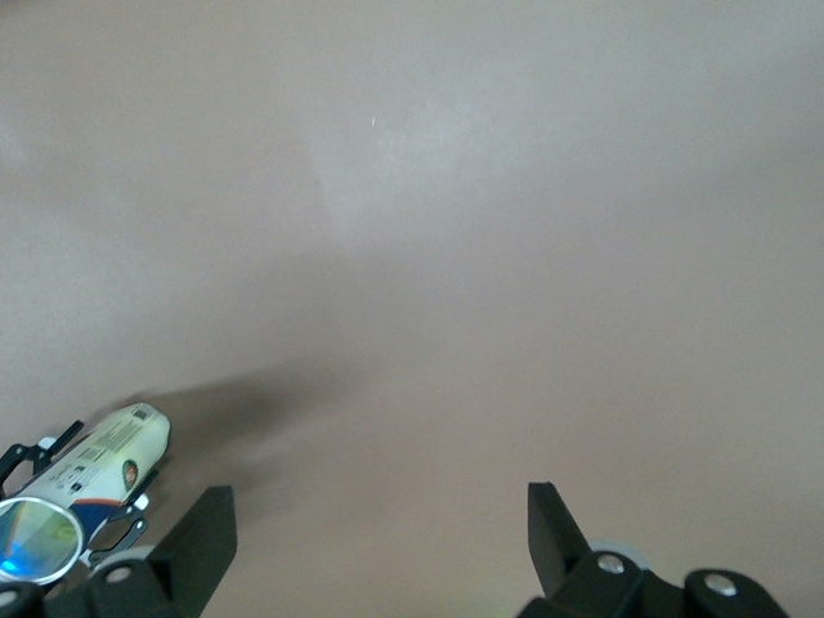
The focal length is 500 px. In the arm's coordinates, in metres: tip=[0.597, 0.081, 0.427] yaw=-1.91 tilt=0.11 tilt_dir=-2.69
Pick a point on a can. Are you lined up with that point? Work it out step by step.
Can: at (89, 477)
Where the gripper would land: (374, 293)
Error right in the picture ≈ -0.245 m
Error up in the picture ≈ -0.125 m
Picture right, in the arm's axes = (cos(yaw), sin(yaw)) = (cos(-1.91), sin(-1.91)) = (-0.333, -0.943)
Picture up, in the arm's axes = (-sin(yaw), cos(yaw)) = (0.943, -0.333)
Move = error right × picture right + error up × picture up = -0.245 × (-0.333, -0.943) + (-0.125) × (0.943, -0.333) = (-0.036, 0.273) m
Goal = tip + move = (0.597, 0.081) + (-0.036, 0.273) = (0.561, 0.354) m
Length of the move = √((-0.036)² + 0.273²) = 0.275 m
Lined up (within 0.02 m)? 0.275 ≥ 0.02, so no
